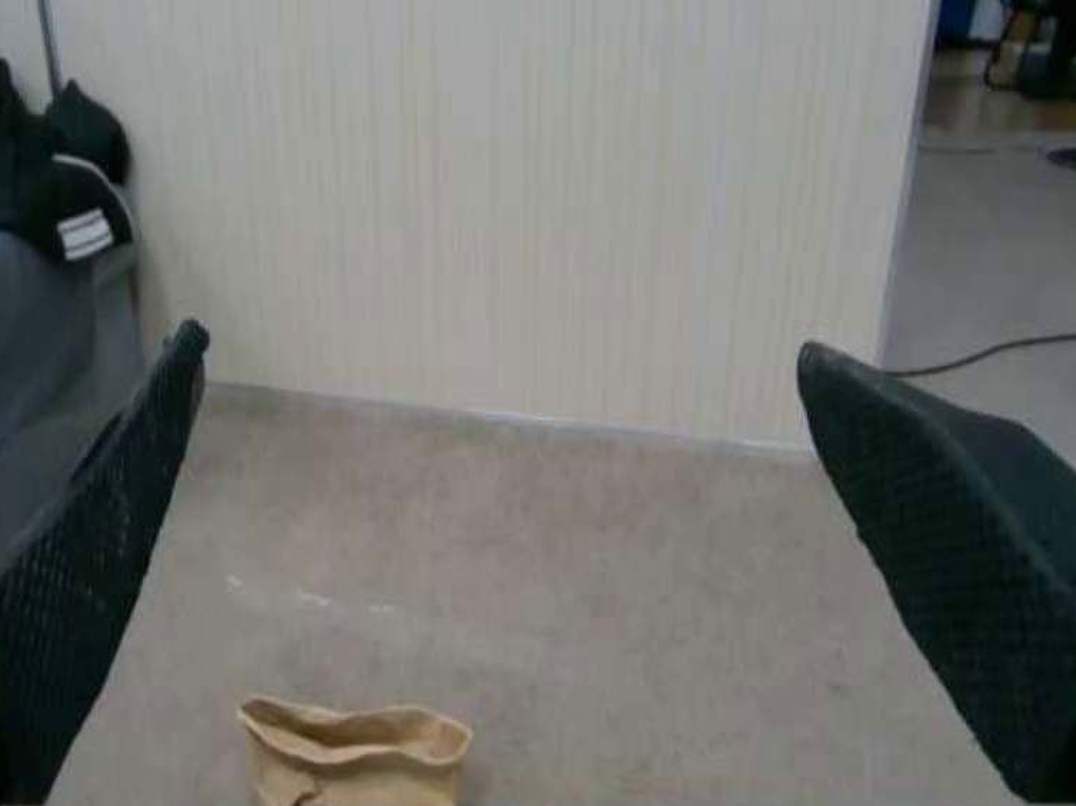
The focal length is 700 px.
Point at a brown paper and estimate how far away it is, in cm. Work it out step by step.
Pixel: (382, 765)
Endpoints: (251, 754), (459, 766)
Span in the image = sqrt((459 - 251)**2 + (766 - 754)**2) = 208 px
Physical span ~ 18.4 cm
Depth = focal length * physical span / span in the image = 700 * 18.4 / 208 = 61.9 cm
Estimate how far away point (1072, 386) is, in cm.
122.9
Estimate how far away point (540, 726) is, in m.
0.687
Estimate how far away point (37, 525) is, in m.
0.080
